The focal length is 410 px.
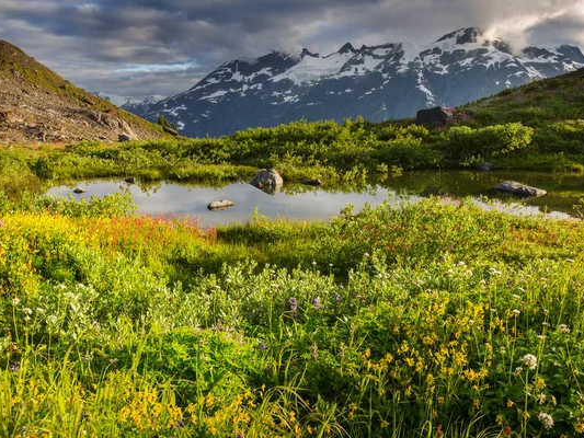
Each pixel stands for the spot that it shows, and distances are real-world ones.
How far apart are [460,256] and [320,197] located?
1295cm

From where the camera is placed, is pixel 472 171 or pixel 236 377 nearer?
pixel 236 377

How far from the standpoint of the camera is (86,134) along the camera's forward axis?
6723 centimetres

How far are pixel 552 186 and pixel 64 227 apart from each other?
2546cm

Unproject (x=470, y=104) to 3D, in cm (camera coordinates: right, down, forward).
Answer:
(2383, -1527, 5385)

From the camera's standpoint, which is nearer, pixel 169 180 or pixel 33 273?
pixel 33 273

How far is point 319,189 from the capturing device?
2511cm

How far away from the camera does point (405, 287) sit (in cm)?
667

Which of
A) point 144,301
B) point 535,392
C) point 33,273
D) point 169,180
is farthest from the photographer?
point 169,180

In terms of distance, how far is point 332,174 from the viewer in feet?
98.1

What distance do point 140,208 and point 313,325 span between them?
50.8 feet

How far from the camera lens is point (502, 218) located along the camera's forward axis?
13.4 metres

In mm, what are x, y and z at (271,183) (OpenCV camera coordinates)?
(-1316, -2279, 26263)

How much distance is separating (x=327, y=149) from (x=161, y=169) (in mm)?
14539

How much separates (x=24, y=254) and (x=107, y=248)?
7.87 feet

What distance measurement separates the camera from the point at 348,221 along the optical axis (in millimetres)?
11950

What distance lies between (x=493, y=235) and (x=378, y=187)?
50.1ft

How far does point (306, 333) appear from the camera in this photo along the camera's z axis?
5208 millimetres

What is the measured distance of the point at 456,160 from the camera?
111ft

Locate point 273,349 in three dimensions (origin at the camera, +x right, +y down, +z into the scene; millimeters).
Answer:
(-224, 1595, 5003)

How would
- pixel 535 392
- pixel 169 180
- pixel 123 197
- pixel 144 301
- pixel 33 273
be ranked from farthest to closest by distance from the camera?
pixel 169 180 → pixel 123 197 → pixel 33 273 → pixel 144 301 → pixel 535 392

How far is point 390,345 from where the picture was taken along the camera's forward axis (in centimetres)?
493

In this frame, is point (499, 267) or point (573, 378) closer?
point (573, 378)
